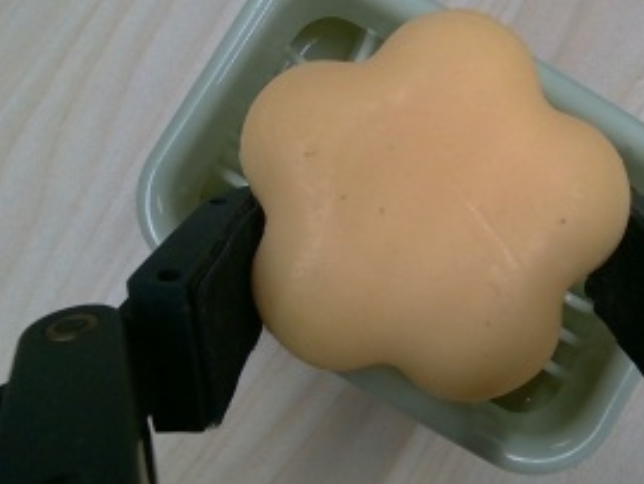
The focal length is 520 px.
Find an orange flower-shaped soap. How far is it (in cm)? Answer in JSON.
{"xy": [442, 191], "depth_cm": 7.7}
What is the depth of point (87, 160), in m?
0.151
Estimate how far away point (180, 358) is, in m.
0.069
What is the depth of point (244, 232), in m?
0.083
